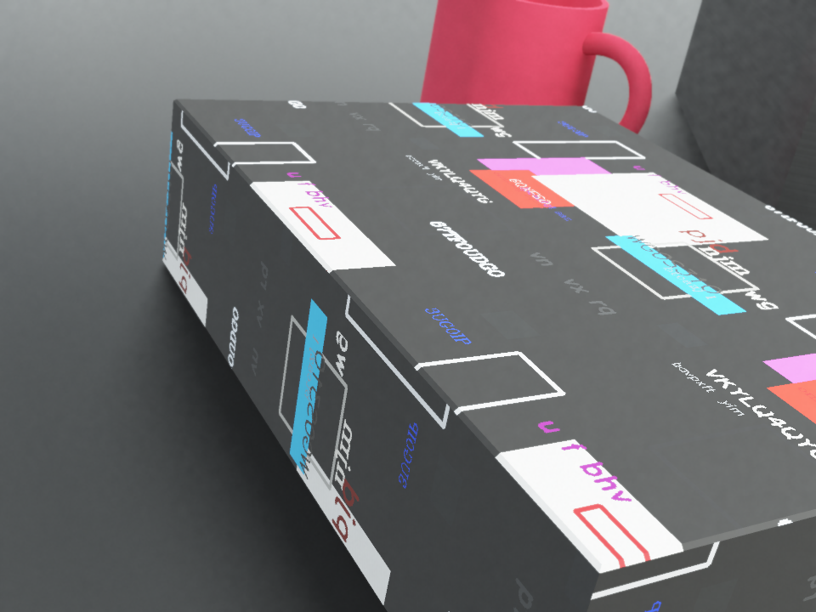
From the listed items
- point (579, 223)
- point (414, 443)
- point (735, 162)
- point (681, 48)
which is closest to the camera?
point (414, 443)

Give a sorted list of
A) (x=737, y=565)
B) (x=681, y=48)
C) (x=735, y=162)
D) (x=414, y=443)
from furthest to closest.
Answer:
(x=681, y=48) > (x=735, y=162) > (x=414, y=443) > (x=737, y=565)

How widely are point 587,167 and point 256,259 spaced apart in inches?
4.61

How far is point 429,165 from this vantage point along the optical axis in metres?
0.299

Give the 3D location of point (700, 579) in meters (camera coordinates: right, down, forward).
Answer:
(0.047, 0.044, 0.165)

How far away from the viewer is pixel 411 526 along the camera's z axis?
201 millimetres

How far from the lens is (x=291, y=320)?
0.246 m

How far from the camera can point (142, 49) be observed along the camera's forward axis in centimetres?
56.7

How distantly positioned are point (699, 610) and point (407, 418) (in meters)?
0.063

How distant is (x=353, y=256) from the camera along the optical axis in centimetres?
23.3

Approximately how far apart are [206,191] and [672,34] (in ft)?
2.301

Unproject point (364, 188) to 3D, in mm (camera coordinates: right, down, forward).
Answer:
(-12, -31, 273)

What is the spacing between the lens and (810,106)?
39.5cm

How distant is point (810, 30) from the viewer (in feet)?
1.364

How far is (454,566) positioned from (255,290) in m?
0.106

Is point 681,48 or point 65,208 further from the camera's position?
point 681,48

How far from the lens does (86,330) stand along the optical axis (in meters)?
0.294

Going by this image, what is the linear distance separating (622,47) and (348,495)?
292 millimetres

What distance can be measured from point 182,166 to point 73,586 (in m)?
0.145

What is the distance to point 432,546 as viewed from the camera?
0.194 meters

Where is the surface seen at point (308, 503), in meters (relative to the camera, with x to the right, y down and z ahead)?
(-0.024, 0.047, 0.241)

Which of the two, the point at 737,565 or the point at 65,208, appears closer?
the point at 737,565
